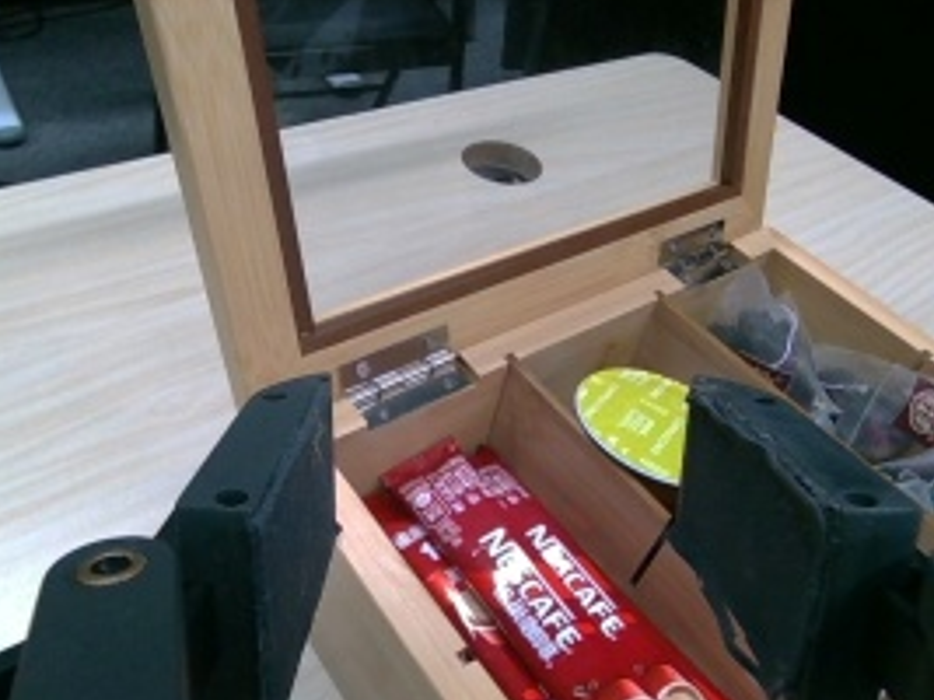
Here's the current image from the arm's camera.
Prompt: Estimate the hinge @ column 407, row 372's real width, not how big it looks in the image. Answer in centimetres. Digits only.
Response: 1.8

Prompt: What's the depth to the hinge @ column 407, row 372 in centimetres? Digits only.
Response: 22.5

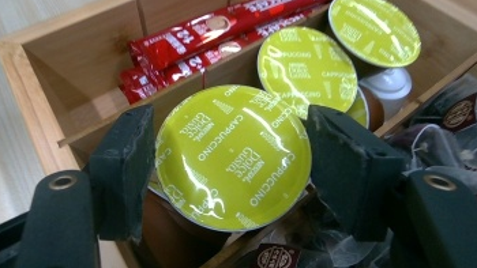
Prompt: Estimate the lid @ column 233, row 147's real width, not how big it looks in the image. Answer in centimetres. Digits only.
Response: 4.6

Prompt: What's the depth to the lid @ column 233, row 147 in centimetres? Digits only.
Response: 8.9

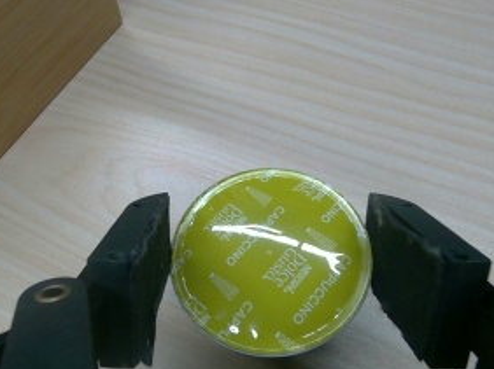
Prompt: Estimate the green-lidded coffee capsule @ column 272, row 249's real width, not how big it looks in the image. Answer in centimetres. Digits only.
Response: 4.5

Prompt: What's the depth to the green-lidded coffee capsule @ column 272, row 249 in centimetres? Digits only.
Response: 8.6

